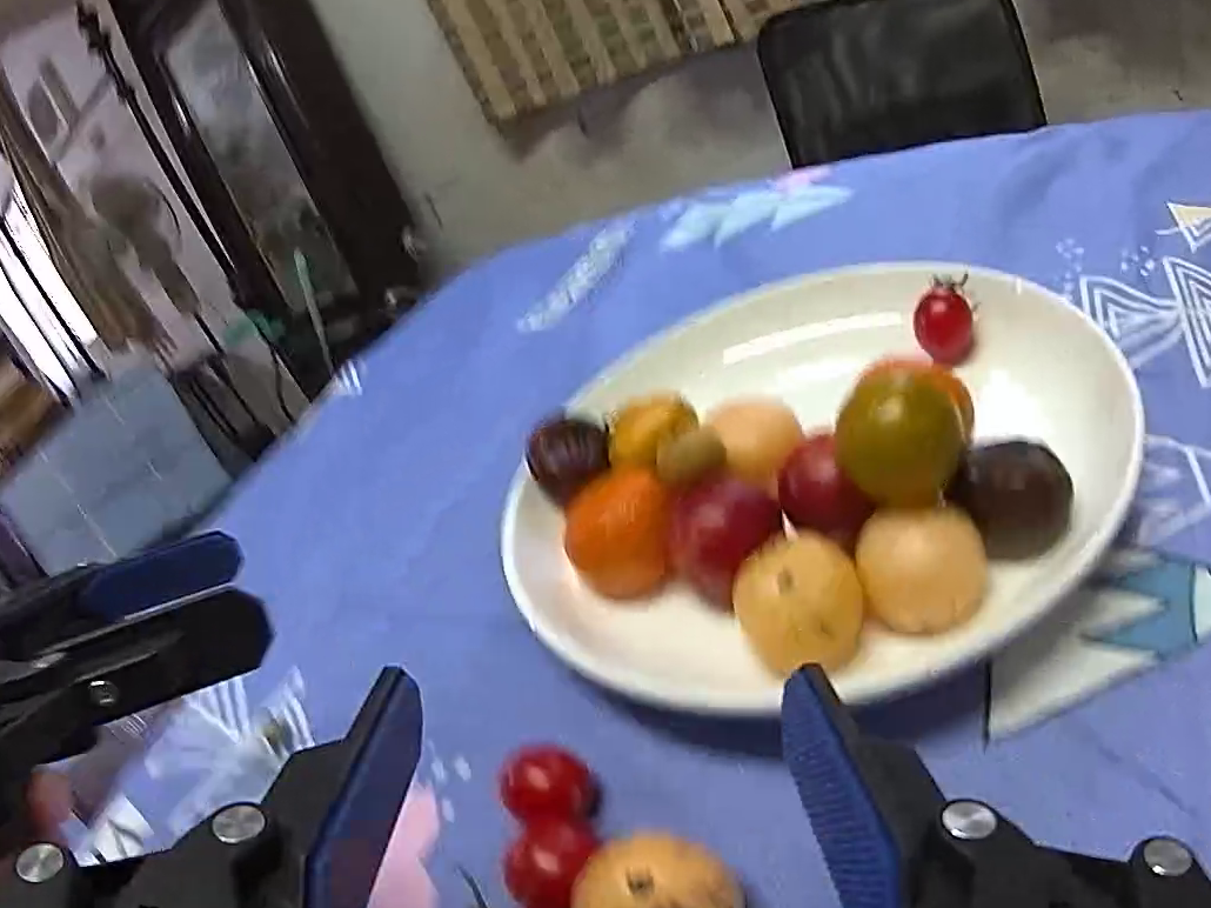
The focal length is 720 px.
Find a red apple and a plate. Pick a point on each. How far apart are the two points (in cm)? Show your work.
Red apple: at (721, 521), depth ≈ 23.2 cm
Plate: at (1041, 373), depth ≈ 25.4 cm
Offset in the image plane ≈ 15.2 cm
Depth offset = 25.4 - 23.2 = 2.2 cm
Distance = √(offset in the image plane² + depth offset²) = √(15.2² + 2.2²) = 15.4 cm
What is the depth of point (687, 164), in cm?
135.8
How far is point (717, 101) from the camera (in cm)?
124.5
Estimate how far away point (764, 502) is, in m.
0.234
